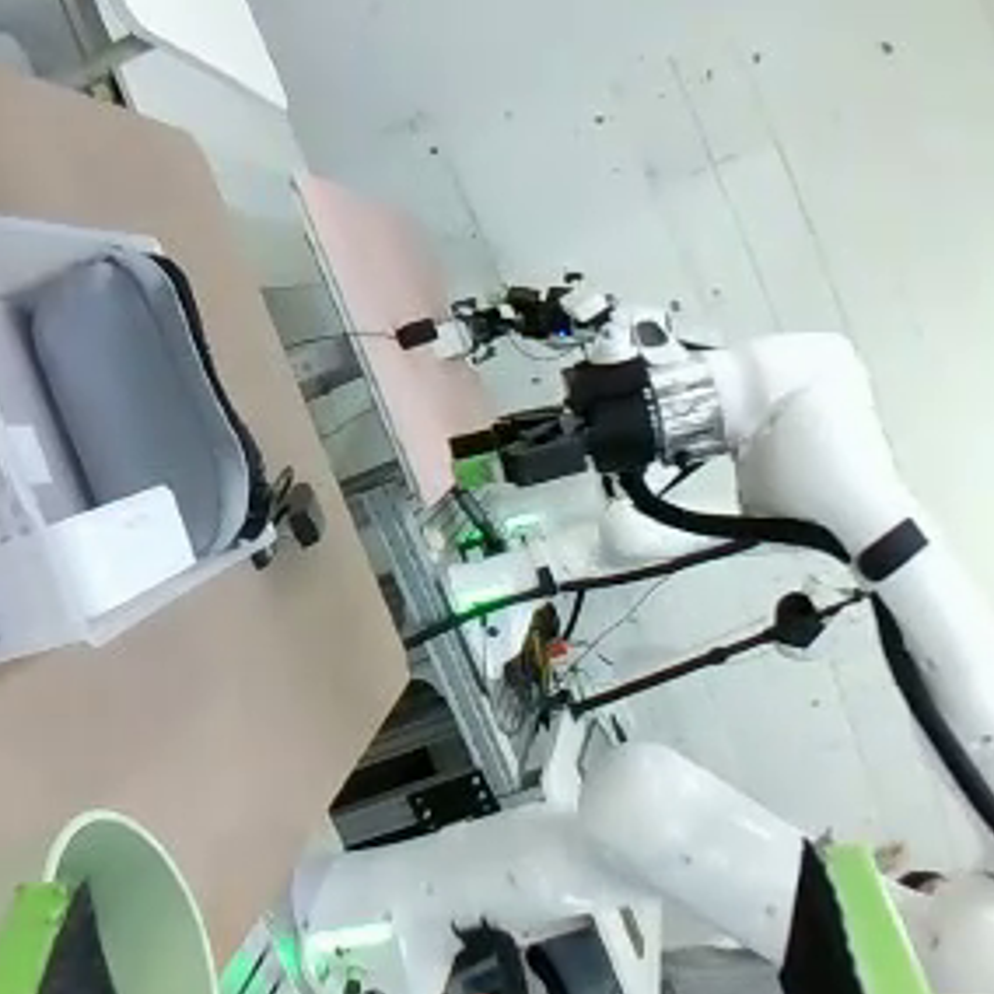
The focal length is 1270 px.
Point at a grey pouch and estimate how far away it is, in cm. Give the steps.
Position in the image: (120, 351)
Endpoints: (88, 264), (207, 555)
Size in the image = √((207 − 88)² + (555 − 264)²) = 314 px
Actual size ≈ 18.6 cm
Distance from the camera = focal length × actual size / size in the image = 1270 × 18.6 / 314 = 75.2 cm
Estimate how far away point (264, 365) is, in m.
1.16
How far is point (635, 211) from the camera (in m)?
3.21
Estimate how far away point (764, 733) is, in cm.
337.3
